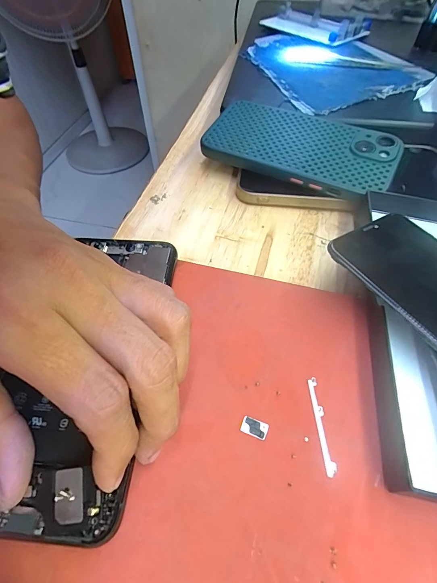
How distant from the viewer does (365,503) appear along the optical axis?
0.433 ft

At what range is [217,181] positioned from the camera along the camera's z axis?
0.27m

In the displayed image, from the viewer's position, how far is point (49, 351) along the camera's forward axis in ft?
0.33

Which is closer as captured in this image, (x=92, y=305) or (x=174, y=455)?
(x=92, y=305)

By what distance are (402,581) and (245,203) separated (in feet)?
0.73

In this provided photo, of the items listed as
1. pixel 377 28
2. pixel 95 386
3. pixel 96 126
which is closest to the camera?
pixel 95 386

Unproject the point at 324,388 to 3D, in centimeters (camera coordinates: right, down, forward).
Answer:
(5.2, 4.8, 16.0)

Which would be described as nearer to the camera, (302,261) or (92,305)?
(92,305)

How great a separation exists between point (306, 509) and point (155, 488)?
63 mm

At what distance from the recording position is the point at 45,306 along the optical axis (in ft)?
0.35

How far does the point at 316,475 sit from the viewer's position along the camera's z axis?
13.9cm

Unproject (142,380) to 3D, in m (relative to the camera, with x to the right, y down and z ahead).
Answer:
(-0.026, 0.031, 0.113)

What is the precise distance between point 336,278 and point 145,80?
0.80m

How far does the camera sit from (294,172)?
24.0 centimetres

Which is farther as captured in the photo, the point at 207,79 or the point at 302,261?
the point at 207,79

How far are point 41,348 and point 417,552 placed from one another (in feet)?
0.51

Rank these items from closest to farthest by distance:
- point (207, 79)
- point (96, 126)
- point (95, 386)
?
point (95, 386) < point (207, 79) < point (96, 126)

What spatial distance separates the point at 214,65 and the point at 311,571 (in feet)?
2.56

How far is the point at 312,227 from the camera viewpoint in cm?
23.5

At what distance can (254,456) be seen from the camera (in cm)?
14.3

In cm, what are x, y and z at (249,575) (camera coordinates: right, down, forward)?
(1.1, 10.5, 12.0)

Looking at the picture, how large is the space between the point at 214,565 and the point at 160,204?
222mm

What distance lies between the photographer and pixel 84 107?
1409mm
